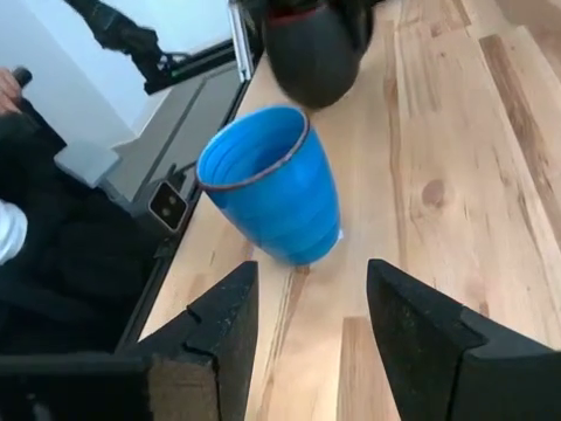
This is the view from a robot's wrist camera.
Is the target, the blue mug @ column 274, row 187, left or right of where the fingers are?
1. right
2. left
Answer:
2
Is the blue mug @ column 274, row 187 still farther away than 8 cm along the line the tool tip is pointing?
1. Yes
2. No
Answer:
1
